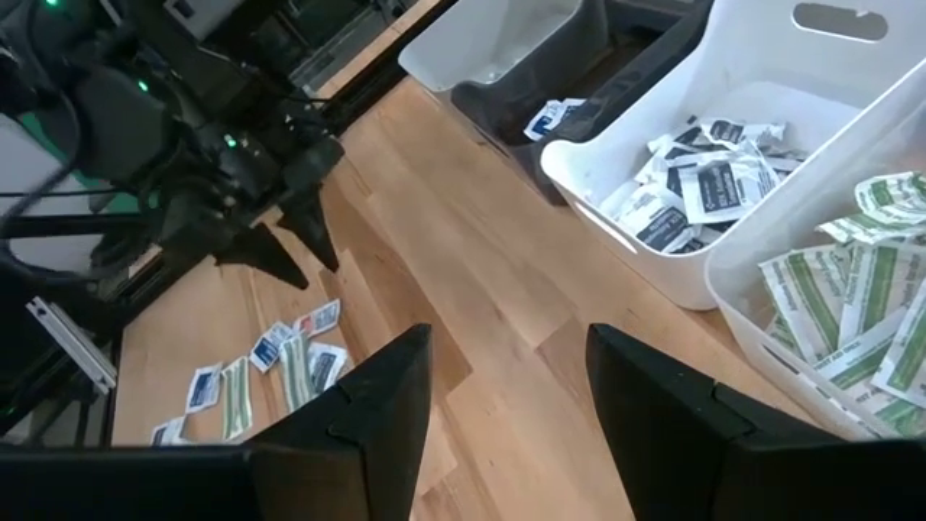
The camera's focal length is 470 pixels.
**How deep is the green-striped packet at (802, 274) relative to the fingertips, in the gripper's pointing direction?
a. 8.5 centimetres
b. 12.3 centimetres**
b. 12.3 centimetres

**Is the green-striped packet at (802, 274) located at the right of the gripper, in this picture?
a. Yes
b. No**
a. Yes

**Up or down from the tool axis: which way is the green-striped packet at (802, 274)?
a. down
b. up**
a. down

